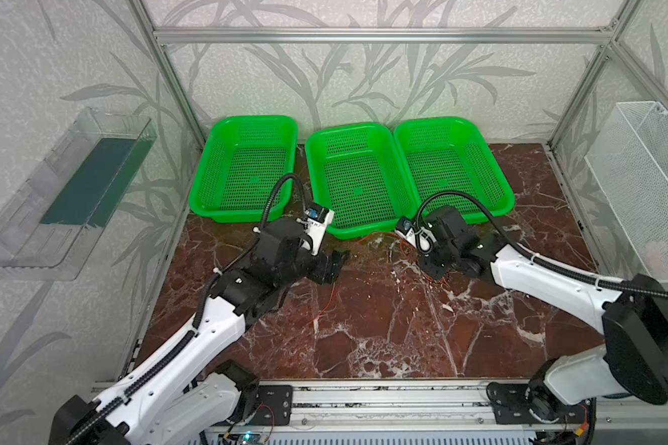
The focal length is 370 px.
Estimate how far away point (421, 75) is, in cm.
109.3
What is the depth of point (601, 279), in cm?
48.9
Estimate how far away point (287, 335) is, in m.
0.846
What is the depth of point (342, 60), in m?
1.051
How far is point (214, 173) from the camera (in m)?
1.112
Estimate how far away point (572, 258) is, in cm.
97.3
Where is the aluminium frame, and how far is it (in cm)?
(612, 35), 95.6 cm
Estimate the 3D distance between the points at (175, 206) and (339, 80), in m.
0.622
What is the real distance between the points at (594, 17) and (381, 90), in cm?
58.8
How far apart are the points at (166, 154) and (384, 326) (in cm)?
77.6
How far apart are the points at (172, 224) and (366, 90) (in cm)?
70.3
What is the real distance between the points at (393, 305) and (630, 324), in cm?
53.6
